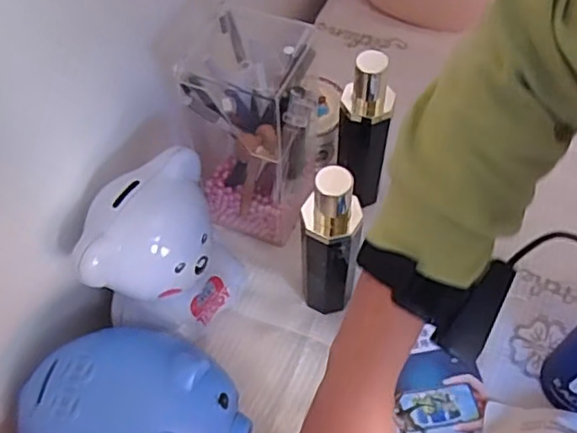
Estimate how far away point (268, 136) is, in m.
0.53
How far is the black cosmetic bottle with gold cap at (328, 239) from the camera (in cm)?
53.6
